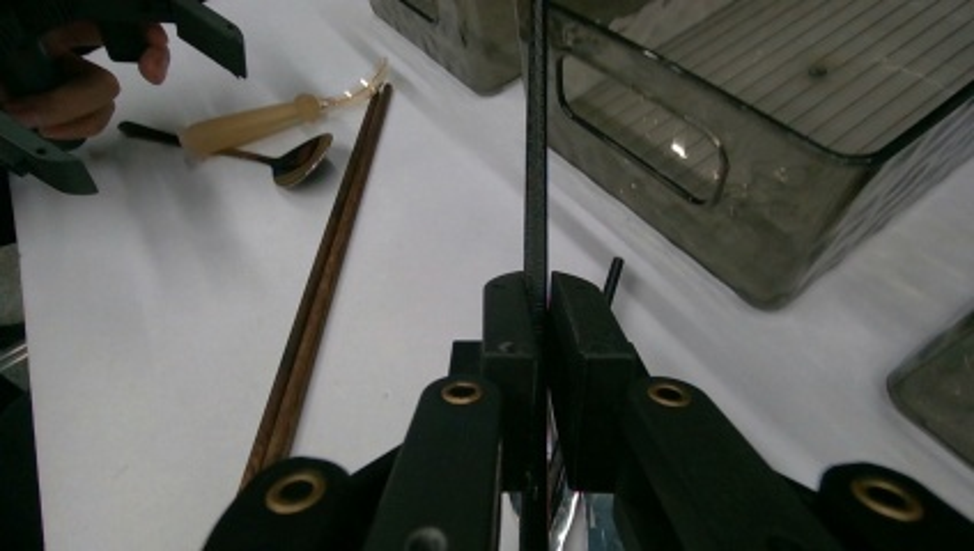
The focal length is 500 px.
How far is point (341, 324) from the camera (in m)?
0.215
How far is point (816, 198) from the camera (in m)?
0.136
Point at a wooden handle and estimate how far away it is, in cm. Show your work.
Position in the image: (237, 129)
Opposite edges: (182, 145), (318, 104)
Size in the image = sqrt((318 - 182)^2 + (145 - 104)^2) = 142 px
Actual size ≈ 8.0 cm
Distance = focal length * actual size / size in the image = 500 * 8.0 / 142 = 28.2 cm
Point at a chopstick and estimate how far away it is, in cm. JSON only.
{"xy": [285, 398], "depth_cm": 19.4}
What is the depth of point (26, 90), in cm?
23.8
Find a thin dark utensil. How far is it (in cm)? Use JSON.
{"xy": [299, 161], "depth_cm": 26.5}
